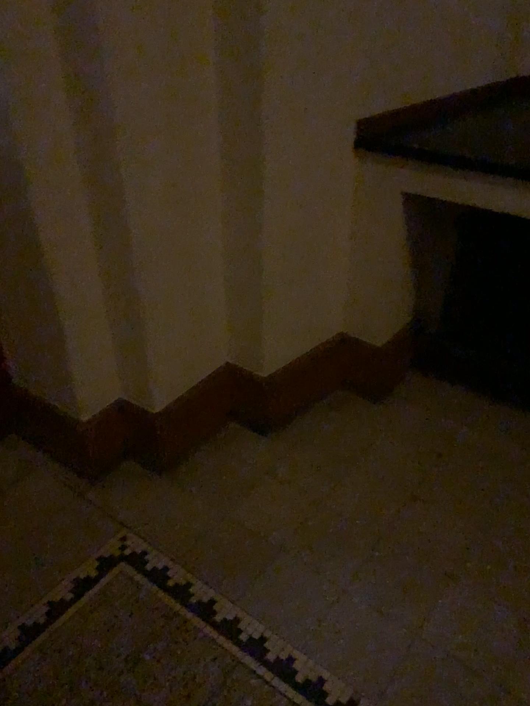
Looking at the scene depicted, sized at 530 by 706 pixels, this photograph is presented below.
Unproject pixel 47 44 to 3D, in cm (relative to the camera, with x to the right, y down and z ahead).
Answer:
(-46, -64, 123)

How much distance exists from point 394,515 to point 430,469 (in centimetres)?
24

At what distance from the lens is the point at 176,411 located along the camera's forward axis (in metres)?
1.83

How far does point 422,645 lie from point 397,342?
1.03m

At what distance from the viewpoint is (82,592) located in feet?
4.90

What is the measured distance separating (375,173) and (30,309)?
110 centimetres

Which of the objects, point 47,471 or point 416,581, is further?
point 47,471

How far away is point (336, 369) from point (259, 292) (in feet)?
1.85

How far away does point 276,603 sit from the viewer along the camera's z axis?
1.47 meters

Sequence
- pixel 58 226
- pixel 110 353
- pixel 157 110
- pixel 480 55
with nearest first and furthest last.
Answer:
pixel 157 110
pixel 58 226
pixel 110 353
pixel 480 55

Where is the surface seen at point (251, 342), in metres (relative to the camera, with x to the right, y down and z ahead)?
(-0.04, -0.01, 1.86)

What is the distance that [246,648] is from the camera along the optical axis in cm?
138

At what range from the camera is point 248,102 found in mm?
1460

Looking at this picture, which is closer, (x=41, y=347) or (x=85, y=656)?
(x=85, y=656)

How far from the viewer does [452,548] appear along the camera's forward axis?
161cm

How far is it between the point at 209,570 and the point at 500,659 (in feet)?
2.39

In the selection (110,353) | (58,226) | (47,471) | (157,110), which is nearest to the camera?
(157,110)

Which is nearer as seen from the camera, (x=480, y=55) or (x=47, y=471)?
(x=47, y=471)

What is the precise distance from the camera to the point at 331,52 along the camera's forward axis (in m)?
1.52

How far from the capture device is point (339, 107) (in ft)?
5.38

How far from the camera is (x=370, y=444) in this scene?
6.41 ft

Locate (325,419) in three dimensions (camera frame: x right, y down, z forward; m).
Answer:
(0.22, 0.26, 2.06)

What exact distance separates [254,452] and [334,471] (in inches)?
10.6
